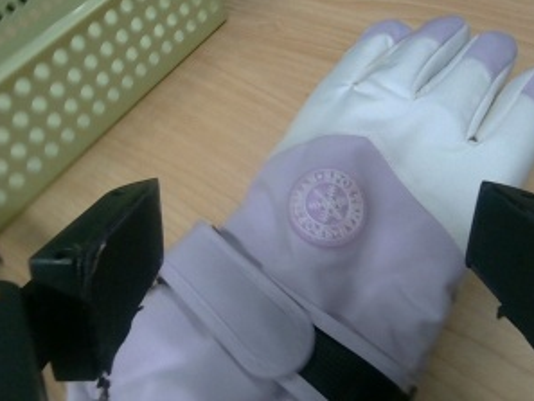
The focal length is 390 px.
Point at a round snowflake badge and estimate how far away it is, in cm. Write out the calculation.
Location: (326, 205)
Opposite edges: (326, 169), (326, 245)
Apparent size = 245 - 169 = 76 px
Physical size: about 2.8 cm
Depth = focal length * physical size / apparent size = 390 * 2.8 / 76 = 14.4 cm
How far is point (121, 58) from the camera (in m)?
0.287
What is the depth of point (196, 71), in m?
0.327
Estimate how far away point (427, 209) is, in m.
0.142
